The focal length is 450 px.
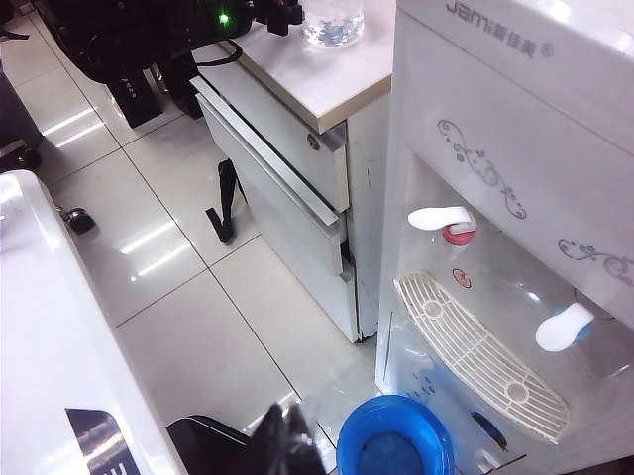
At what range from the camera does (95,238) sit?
1425 mm

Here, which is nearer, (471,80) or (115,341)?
(471,80)

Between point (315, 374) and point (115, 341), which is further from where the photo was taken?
point (315, 374)

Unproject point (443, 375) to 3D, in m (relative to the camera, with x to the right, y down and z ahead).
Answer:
(0.160, 0.185, 0.600)

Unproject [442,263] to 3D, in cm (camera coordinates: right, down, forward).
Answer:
(13.5, 3.1, 50.8)

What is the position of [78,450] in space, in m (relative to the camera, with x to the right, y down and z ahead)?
(-0.165, 0.145, 0.305)

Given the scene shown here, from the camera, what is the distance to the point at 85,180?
1.56 metres

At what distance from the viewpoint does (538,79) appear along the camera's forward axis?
231mm

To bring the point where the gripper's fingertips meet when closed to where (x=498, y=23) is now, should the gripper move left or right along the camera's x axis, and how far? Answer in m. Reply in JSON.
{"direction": "right", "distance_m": 0.100}

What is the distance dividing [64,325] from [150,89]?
4.865 feet

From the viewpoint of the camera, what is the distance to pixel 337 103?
480 millimetres

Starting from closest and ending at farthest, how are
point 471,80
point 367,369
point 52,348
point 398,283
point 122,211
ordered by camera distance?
point 471,80 → point 52,348 → point 398,283 → point 367,369 → point 122,211

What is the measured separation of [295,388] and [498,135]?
3.160 ft

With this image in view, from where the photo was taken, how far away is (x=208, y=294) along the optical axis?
50.45 inches

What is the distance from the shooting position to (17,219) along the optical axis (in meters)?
0.42

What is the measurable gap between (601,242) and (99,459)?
1.117 ft

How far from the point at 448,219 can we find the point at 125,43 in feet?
1.02

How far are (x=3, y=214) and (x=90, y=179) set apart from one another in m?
1.25

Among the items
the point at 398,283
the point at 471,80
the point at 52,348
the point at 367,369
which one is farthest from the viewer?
the point at 367,369

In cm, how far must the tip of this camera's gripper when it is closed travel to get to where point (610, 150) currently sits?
20.7

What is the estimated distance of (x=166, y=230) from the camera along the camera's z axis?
4.655 feet

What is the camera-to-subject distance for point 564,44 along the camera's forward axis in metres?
0.21

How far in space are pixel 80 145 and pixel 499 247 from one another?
5.486 feet

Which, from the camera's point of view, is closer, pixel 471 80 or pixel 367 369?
pixel 471 80

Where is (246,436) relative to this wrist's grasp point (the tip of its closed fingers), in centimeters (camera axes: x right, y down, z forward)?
(-15.1, 38.4, 85.2)

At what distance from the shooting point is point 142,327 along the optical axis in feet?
4.08

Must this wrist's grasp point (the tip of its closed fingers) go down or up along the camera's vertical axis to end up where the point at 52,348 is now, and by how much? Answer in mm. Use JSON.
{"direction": "down", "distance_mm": 50}
